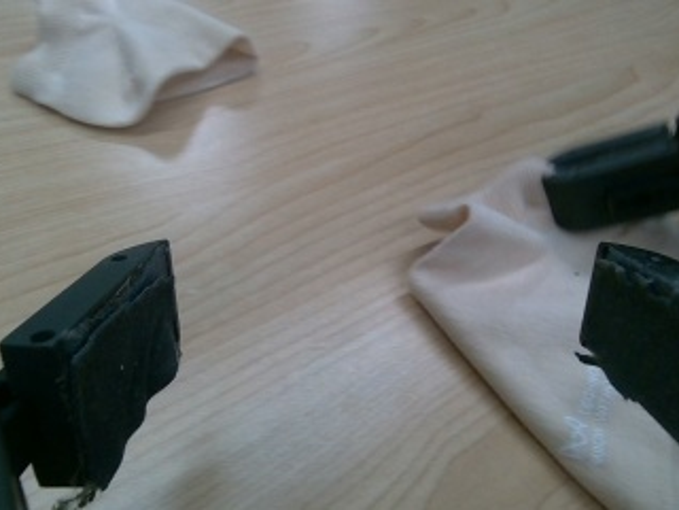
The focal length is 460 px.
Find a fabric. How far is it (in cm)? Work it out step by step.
Location: (126, 54)
Opposite edges: (18, 63), (253, 63)
Apparent size = 253 - 18 = 235 px
True size ≈ 10.6 cm
Depth = focal length · true size / apparent size = 460 · 10.6 / 235 = 20.7 cm
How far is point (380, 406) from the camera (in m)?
0.136
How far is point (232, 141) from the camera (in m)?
0.201
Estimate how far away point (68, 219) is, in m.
0.164
